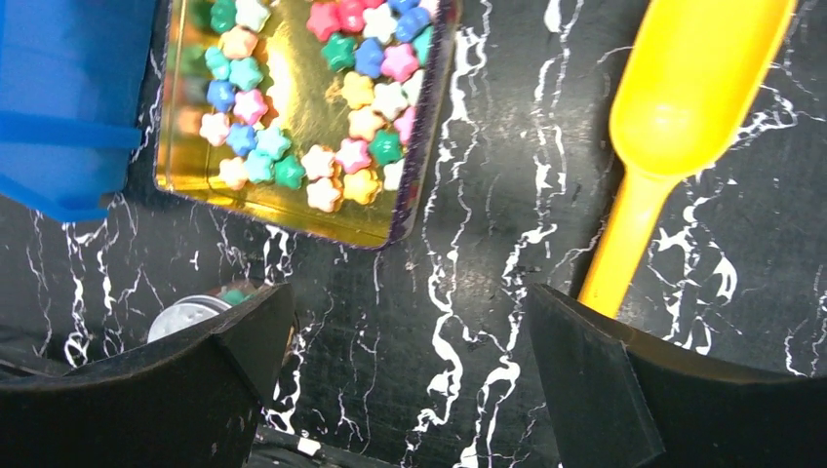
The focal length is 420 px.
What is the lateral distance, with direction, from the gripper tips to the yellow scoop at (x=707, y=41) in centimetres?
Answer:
right 15.0
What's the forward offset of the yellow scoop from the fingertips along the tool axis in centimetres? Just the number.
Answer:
12.7
